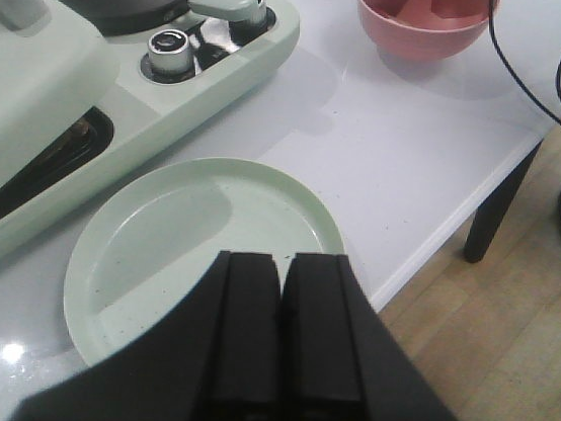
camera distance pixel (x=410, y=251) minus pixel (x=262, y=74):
-6.0 cm.
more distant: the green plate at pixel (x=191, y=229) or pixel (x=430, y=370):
Pixel (x=430, y=370).
